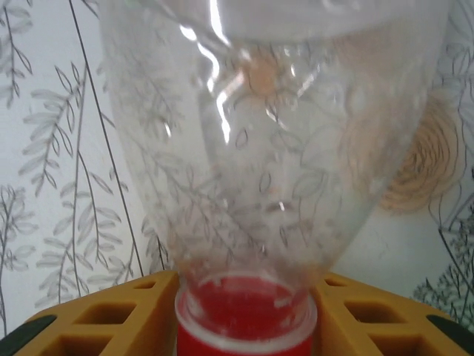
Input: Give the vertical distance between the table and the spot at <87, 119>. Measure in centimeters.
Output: approximately 0.0 centimetres
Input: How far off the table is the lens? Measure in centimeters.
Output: approximately 9.3 centimetres
